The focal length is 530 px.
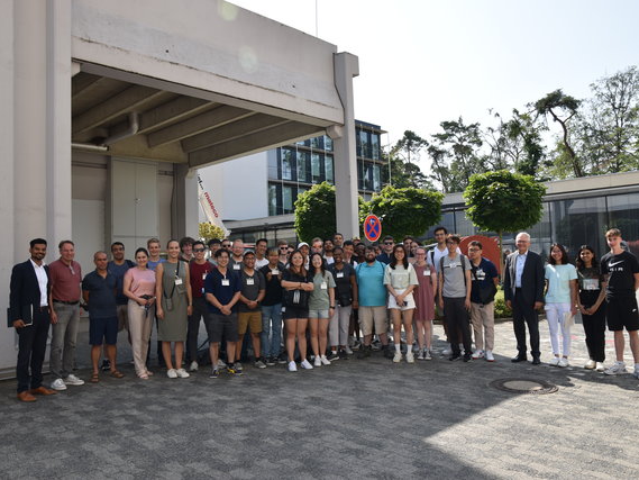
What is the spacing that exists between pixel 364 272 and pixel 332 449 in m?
4.42

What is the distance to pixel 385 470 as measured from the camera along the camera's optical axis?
3.89 metres

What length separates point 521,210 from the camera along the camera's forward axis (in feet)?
56.7

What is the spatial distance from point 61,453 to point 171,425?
999 millimetres

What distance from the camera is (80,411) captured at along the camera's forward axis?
5.60 m

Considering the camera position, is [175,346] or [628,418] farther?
[175,346]

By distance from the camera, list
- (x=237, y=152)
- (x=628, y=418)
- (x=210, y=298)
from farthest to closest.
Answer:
(x=237, y=152) → (x=210, y=298) → (x=628, y=418)

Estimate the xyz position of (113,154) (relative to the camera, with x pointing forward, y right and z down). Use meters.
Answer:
(15.20, -5.90, -2.45)

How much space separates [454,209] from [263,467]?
29.2 meters

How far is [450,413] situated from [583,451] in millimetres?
1373

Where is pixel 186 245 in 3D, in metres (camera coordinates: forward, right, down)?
(8.40, -2.11, 0.09)

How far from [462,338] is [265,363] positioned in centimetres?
309

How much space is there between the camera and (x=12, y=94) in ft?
23.4

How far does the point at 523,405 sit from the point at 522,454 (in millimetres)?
1535

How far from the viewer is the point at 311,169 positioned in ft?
185

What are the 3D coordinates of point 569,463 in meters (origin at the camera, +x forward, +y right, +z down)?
(3.95, 1.88, 1.67)

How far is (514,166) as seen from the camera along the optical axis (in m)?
50.4

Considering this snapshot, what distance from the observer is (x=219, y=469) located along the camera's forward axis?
395 cm

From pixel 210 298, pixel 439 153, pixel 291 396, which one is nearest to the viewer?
pixel 291 396

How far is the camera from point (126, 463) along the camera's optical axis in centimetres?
411

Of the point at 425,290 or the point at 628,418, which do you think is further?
the point at 425,290

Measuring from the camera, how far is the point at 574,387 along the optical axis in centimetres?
630

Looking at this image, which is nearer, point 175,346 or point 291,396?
point 291,396
